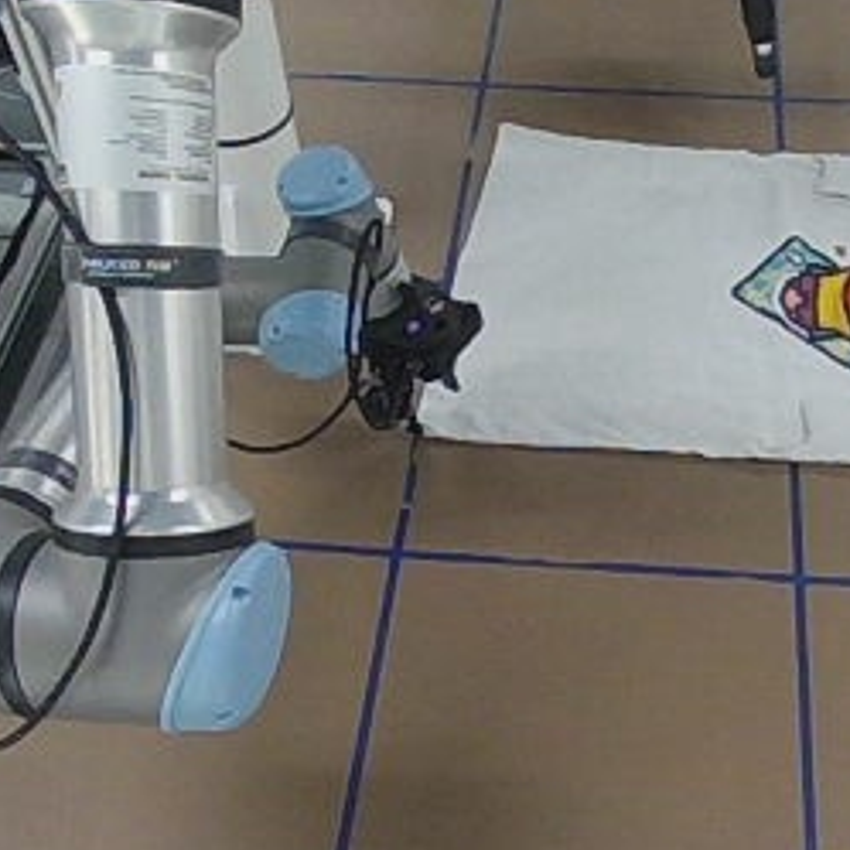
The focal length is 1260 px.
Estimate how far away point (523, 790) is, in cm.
110.7
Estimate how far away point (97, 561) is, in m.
0.71
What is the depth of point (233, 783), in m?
1.11
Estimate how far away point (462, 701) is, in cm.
115.7
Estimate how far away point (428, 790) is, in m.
1.10
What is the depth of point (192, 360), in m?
0.71
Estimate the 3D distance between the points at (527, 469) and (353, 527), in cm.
19.0
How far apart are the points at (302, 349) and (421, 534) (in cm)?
28.5
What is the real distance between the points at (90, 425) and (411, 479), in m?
0.61
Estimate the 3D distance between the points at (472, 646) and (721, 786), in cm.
26.9
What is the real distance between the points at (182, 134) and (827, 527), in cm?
77.9
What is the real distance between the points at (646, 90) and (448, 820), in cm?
109.9
